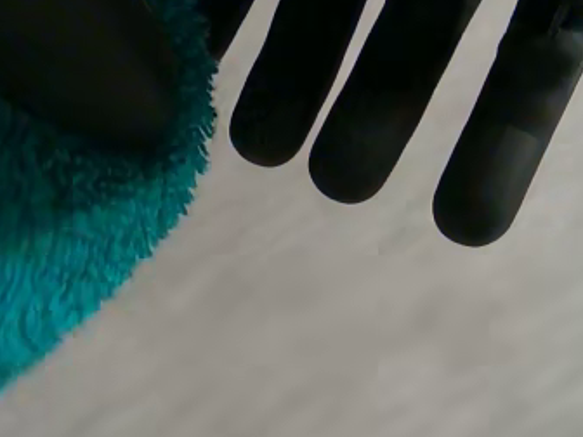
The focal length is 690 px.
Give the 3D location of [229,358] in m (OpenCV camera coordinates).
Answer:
(-0.049, 0.111, 0.542)

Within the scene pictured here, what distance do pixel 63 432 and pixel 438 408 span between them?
304 millimetres

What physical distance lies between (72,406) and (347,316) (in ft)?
0.75

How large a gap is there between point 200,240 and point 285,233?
2.69 inches

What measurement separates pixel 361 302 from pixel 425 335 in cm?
6.2

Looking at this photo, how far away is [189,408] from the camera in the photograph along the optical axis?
53.5cm

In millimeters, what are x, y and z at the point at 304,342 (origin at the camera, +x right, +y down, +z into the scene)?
(10, 100, 554)

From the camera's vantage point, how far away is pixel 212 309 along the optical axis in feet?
1.77

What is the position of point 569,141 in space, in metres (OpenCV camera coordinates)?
(0.238, -0.066, 0.594)

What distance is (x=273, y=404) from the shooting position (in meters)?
0.55

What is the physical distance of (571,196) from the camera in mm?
594

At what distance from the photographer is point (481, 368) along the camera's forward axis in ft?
1.91

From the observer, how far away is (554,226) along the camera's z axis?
59.2 centimetres

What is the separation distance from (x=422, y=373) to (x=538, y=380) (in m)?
0.10

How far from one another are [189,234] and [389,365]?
0.20 m

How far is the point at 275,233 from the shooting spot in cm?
55.1

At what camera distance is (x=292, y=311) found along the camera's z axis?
1.813 feet

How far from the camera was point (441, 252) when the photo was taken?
577 millimetres
